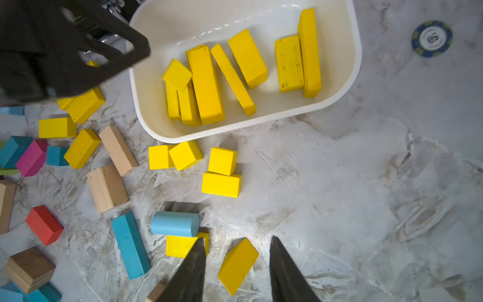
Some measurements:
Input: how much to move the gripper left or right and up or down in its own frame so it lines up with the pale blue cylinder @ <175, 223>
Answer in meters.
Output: Left: 0.087 meters and down: 0.099 meters
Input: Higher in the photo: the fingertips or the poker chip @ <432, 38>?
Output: The poker chip @ <432, 38>
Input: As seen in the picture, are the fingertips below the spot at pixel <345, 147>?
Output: Yes
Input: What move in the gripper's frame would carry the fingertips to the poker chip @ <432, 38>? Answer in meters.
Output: Right: 0.231 meters, up: 0.109 meters and forward: 0.176 meters
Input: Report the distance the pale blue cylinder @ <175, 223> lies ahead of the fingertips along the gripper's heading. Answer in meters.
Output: Approximately 0.102 meters
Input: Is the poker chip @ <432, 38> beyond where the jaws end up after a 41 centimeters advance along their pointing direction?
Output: No
